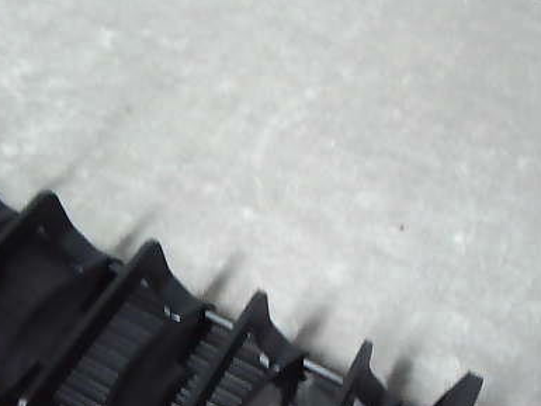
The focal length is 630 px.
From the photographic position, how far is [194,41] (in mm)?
541

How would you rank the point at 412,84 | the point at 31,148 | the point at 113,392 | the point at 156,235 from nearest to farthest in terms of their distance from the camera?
the point at 113,392
the point at 156,235
the point at 31,148
the point at 412,84

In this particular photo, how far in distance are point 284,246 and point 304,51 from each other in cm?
19.4

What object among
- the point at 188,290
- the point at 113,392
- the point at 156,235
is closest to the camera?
the point at 113,392

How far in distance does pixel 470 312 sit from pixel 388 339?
5.5 centimetres

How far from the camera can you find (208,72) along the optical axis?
0.517 metres

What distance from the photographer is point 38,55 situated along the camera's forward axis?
530mm

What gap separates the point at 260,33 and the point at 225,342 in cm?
32.8

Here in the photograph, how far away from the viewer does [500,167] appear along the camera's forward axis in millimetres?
453

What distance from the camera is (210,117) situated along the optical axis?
0.487m

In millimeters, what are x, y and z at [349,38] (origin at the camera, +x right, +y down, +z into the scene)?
(66, -137, 542)

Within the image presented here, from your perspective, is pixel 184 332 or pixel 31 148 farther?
pixel 31 148

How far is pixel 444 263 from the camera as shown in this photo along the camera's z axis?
0.405 meters

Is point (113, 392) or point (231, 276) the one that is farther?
point (231, 276)

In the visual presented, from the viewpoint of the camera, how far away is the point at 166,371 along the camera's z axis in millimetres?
345

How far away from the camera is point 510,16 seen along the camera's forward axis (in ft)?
1.828

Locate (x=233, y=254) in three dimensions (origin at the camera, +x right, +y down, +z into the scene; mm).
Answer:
(-24, 34, 411)

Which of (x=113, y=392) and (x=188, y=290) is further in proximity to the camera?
(x=188, y=290)

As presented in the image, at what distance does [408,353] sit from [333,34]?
292mm

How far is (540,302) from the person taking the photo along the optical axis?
386 millimetres

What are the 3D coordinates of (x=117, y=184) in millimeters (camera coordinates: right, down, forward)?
(-107, -12, 447)

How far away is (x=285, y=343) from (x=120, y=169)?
0.192 meters

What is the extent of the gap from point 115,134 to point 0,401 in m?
0.217
